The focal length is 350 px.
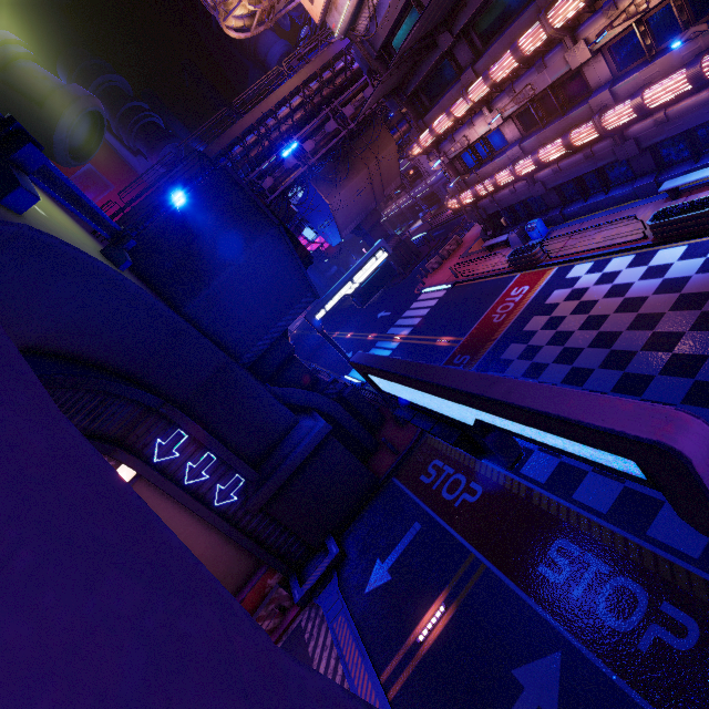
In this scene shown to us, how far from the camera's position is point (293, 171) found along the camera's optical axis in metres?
30.2

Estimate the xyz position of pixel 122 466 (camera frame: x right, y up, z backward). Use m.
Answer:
(-8.73, -4.23, -13.34)

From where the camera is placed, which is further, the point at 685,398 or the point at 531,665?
the point at 685,398

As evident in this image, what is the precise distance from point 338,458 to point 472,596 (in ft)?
23.1

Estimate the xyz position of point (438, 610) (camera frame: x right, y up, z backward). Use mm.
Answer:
(2337, -7167, -9906)

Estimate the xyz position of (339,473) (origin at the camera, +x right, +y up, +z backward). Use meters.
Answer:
(-0.64, -5.08, -15.12)

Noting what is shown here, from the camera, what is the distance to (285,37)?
76188 mm

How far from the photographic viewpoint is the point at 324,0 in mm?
19641

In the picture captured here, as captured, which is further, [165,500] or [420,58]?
[420,58]

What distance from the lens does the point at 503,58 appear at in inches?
648

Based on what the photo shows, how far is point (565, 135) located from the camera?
17.1 metres

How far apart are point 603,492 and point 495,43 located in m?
20.0

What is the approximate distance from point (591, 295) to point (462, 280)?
1166 centimetres

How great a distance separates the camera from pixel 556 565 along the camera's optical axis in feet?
28.7

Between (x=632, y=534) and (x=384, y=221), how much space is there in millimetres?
69372

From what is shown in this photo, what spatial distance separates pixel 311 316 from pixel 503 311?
10.6 metres

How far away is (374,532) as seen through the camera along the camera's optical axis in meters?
13.9

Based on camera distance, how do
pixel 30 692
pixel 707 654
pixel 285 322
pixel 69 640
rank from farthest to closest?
pixel 285 322 → pixel 707 654 → pixel 69 640 → pixel 30 692

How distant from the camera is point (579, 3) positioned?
1332 centimetres

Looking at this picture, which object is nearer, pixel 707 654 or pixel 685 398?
pixel 707 654

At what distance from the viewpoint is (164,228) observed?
487 inches

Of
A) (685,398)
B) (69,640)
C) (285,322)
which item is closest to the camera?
(69,640)

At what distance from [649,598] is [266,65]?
75.6 m
